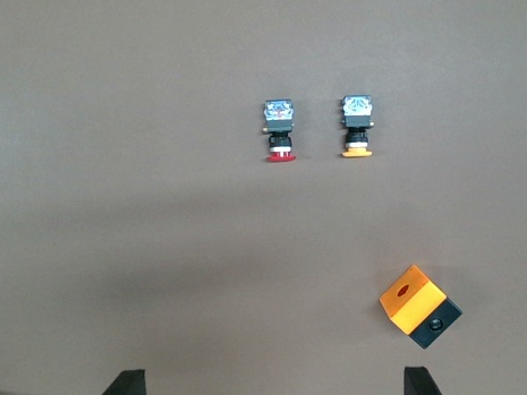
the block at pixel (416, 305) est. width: 89 mm
